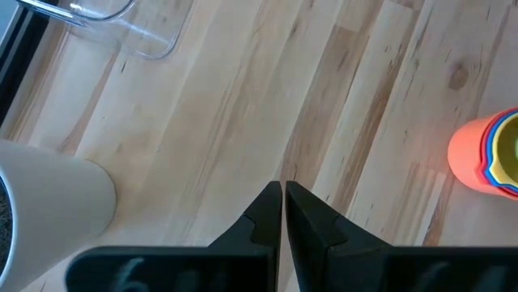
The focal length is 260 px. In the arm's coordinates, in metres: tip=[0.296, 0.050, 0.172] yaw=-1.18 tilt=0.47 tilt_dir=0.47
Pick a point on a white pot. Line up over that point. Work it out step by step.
White pot: pixel (60, 190)
Spot straight below the gripper: (277, 185)
Error right in the image: about -0.172 m
Error up in the image: about -0.002 m
Image right, in the arm's axes = (cos(yaw), sin(yaw)) = (cos(-1.18), sin(-1.18)) = (0.381, -0.925)
Image up, in the arm's axes = (-sin(yaw), cos(yaw)) = (0.925, 0.381)
Move = error right * image right + error up * image up = -0.172 * (0.381, -0.925) + (-0.002) * (0.925, 0.381) = (-0.067, 0.158) m
New position = tip + move = (0.296, 0.050) + (-0.067, 0.158) = (0.229, 0.208) m
Length of the move = sqrt((-0.067)^2 + 0.158^2) = 0.172 m
Lined up already (within 0.02 m)? 0.172 >= 0.02, so no
